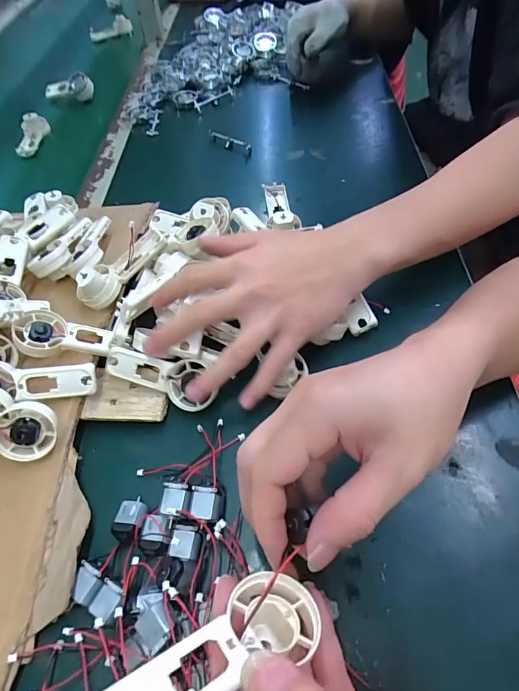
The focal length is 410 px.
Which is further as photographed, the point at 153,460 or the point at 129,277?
the point at 129,277

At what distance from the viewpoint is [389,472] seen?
0.182 m

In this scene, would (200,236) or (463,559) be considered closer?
(463,559)

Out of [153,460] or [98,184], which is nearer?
[153,460]

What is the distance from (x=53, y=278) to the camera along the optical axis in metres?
0.391

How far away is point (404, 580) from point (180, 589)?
5.46 inches

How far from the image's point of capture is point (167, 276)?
354 millimetres

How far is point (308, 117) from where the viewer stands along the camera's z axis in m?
0.604

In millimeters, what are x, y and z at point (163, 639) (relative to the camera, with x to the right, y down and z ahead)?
(-50, 155, 213)

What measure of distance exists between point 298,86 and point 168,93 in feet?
0.660

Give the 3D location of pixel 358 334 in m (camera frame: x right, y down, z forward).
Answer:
(0.087, -0.009, 0.355)

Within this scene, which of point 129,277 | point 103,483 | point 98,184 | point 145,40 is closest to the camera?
point 103,483

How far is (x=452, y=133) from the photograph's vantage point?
0.625 metres

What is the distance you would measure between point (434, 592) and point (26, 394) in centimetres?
31.0

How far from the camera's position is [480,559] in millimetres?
261

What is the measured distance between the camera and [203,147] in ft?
1.894

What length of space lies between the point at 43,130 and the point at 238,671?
2.400 ft

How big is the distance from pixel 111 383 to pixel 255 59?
0.609 m

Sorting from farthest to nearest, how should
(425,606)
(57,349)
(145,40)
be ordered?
(145,40) → (57,349) → (425,606)

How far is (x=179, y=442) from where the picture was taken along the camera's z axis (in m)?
0.312

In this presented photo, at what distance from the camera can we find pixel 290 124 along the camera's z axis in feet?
1.894

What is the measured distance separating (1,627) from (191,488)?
0.134 m

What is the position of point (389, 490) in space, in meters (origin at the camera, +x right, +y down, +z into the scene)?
(0.058, 0.065, 0.181)
